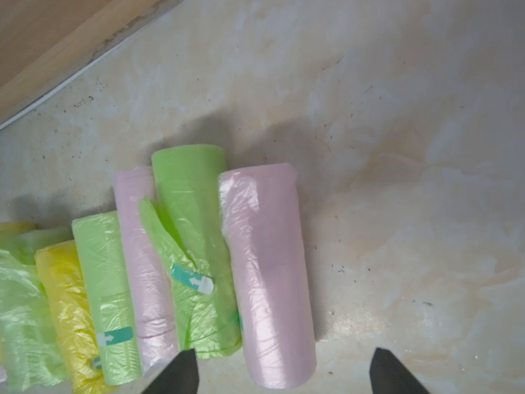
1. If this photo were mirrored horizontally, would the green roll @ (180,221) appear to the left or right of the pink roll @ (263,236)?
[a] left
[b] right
b
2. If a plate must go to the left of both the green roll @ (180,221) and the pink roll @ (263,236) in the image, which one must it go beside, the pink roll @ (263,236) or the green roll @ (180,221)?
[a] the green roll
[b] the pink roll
a
